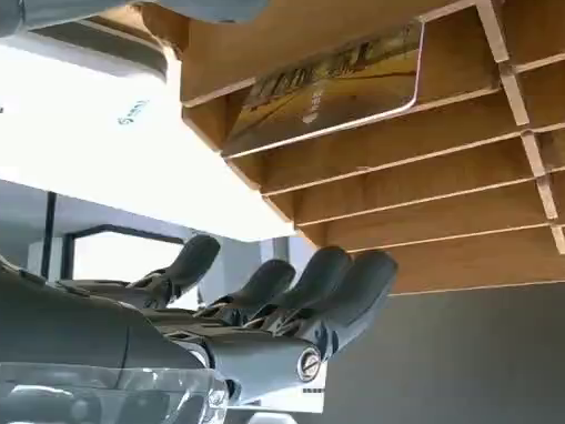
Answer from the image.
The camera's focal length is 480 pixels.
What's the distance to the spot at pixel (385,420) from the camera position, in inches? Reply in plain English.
Close to 12.1 inches.
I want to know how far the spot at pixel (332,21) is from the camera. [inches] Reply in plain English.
5.4 inches or so.
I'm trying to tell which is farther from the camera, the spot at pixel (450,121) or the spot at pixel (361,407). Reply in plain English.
The spot at pixel (361,407) sits farther back.
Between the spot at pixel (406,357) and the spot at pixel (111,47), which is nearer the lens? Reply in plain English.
Pretty sure it's the spot at pixel (111,47).
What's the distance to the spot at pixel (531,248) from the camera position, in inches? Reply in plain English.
Close to 8.1 inches.
